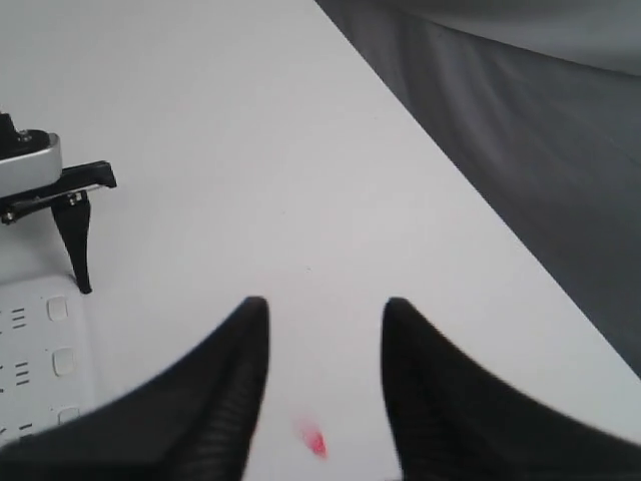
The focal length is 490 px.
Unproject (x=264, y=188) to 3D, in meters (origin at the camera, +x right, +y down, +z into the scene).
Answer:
(-0.057, -0.032, 0.510)

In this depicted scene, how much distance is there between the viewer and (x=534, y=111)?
41.83 inches

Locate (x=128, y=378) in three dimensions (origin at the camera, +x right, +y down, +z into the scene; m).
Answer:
(-0.142, 0.117, 0.370)

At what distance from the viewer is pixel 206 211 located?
1.563 ft

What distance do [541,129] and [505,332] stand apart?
2.395 ft

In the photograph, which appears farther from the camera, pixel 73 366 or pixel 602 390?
pixel 602 390

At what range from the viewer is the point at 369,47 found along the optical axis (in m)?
1.341

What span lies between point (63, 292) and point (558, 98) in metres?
0.981

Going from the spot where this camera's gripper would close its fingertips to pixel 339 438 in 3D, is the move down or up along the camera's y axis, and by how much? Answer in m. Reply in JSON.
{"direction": "down", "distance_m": 0.132}

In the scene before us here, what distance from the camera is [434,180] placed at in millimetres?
571

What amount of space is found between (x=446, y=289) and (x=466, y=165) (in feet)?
2.536

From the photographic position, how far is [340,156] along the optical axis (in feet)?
1.848

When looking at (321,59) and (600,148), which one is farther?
(600,148)

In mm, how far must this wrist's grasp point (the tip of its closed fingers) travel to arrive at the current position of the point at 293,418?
286

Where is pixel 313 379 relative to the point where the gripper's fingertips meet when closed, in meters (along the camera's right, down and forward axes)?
(-0.006, 0.095, 0.281)

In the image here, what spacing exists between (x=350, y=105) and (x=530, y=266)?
0.285 metres

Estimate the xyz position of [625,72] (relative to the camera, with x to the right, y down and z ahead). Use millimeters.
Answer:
(545, -263, 889)

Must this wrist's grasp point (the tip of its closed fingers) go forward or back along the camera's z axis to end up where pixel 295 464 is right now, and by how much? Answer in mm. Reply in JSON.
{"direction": "forward", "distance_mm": 241}

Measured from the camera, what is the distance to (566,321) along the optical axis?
1.593ft

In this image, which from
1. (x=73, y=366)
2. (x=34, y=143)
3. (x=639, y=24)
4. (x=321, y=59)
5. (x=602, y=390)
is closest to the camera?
(x=34, y=143)

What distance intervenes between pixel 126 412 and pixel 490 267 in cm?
48.6

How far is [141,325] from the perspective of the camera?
396 mm

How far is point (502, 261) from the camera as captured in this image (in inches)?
20.37

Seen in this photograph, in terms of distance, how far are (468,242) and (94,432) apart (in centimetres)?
49.9

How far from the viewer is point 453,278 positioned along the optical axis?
1.612 feet

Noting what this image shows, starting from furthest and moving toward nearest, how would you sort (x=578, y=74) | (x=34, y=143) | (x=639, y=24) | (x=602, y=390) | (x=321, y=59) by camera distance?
(x=578, y=74) → (x=639, y=24) → (x=321, y=59) → (x=602, y=390) → (x=34, y=143)

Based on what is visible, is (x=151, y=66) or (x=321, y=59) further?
(x=321, y=59)
